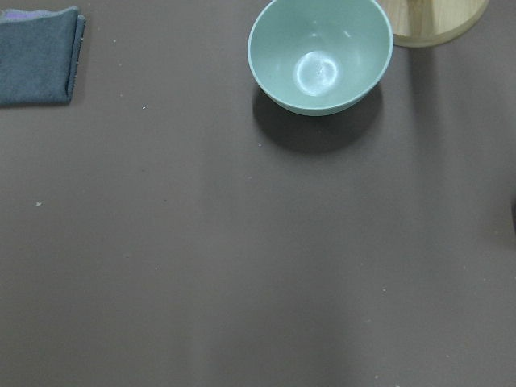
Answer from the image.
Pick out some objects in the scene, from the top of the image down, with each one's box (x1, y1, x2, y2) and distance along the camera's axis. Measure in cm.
- light green bowl: [248, 0, 393, 116]; 39.9 cm
- round wooden board: [377, 0, 489, 48]; 38.9 cm
- dark blue folded cloth: [0, 6, 85, 105]; 46.0 cm

